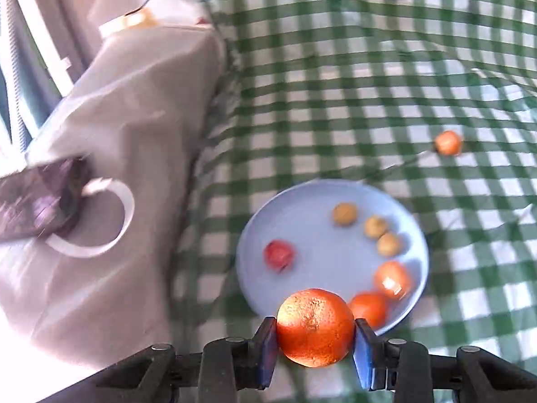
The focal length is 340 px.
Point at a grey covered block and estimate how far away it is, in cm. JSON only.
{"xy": [115, 146], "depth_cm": 27.1}
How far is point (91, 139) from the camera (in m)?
0.264
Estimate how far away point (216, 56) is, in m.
0.456
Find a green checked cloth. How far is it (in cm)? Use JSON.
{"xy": [486, 55], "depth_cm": 56.7}
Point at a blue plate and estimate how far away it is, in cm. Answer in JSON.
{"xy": [309, 214], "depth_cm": 39.5}
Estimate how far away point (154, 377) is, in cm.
7.4
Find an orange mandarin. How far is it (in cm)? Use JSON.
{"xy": [315, 327], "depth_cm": 12.8}
